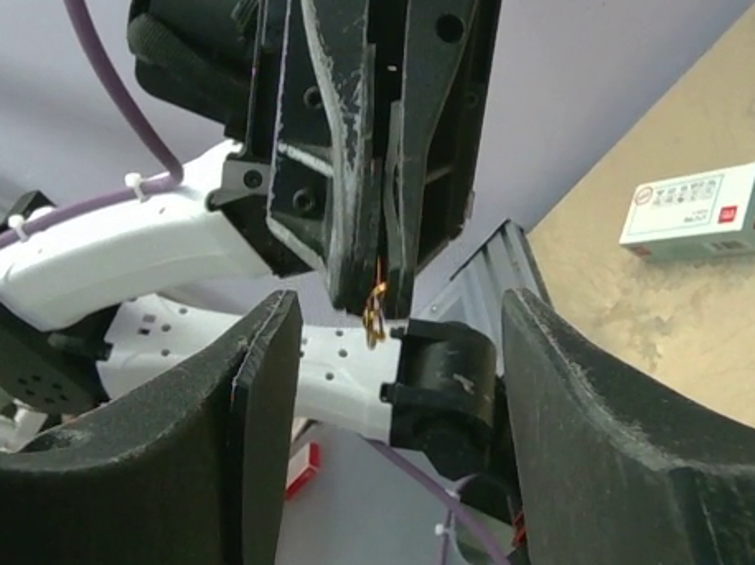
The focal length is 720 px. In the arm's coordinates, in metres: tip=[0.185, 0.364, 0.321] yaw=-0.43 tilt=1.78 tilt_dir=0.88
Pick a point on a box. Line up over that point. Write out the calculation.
Box: pixel (706, 214)
Going straight down, the gripper lands at: (399, 300)
Gap right in the image ~ 0.002 m
Gap up in the image ~ 0.300 m
Image right, in the arm's axes = (cos(yaw), sin(yaw)) = (cos(-0.43), sin(-0.43)) = (0.909, -0.417)
Image up, in the arm's axes = (-sin(yaw), cos(yaw)) = (0.417, 0.909)
Move = gap right * image right + gap up * image up = 0.002 * (0.909, -0.417) + 0.300 * (0.417, 0.909) = (0.127, 0.272) m
New position = tip + move = (0.185, 0.364) + (0.127, 0.272) = (0.312, 0.636) m
Length of the move = sqrt(0.127**2 + 0.272**2) = 0.300 m
Already lined up (within 0.02 m)? 0.300 >= 0.02, so no
